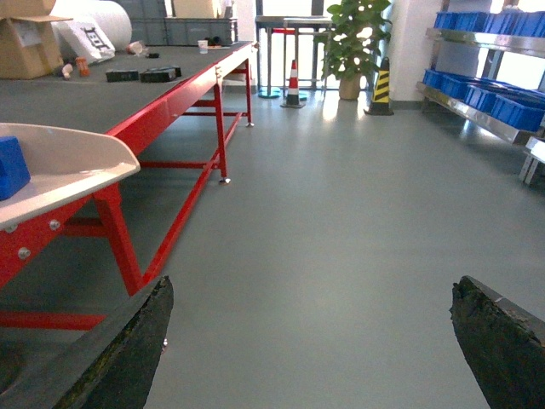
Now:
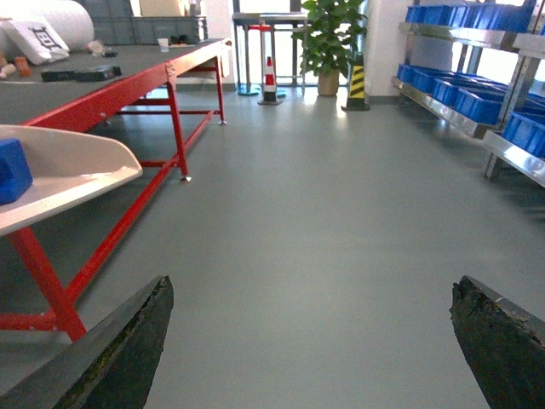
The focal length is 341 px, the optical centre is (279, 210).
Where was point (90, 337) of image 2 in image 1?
on the gripper
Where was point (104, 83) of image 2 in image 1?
[169, 84]
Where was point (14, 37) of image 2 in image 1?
[68, 37]
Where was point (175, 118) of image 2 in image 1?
[220, 119]
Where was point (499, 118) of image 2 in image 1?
[541, 125]
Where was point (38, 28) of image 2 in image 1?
[89, 28]
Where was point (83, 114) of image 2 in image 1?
[162, 116]
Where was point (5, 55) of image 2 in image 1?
[61, 55]
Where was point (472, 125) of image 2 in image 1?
[512, 132]
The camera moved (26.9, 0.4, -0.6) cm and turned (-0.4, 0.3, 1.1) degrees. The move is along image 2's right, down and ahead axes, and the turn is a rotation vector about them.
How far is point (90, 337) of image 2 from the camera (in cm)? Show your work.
Match in image 1: it moves with the camera, so can't triangulate
Depth by eye ≈ 7.2 cm
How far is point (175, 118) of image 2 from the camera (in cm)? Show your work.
Match in image 1: (220, 119)
Lens distortion: small
Without the rotation = (220, 119) rotated by (0.4, -0.3, -1.1) degrees = (216, 118)
Parallax in x = 216 − 175 = 41 px
Pixels from centre = 216 − 279 = -63 px
Depth = (focal length × move right − pixels from centre × move ahead) ÷ parallax = (341 × 26.9 − (-63) × (-0.6)) ÷ 41 = (9172.9 − 37.8) ÷ 41 = 9135.1 ÷ 41 = 222.8 cm
